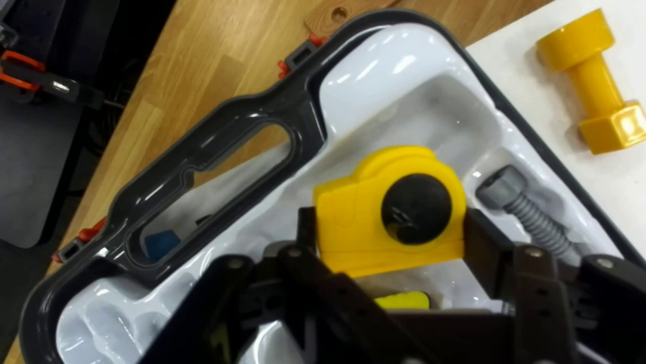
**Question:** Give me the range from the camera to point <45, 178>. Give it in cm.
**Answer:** 34.4 cm, roughly.

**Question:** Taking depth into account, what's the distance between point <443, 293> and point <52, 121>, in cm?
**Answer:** They're about 36.5 cm apart.

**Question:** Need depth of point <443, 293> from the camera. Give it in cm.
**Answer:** About 19.4 cm.

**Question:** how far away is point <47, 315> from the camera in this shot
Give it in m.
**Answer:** Roughly 0.192 m.

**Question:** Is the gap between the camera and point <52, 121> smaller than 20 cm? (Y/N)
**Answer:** N

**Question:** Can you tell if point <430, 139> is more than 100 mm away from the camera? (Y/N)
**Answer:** Y

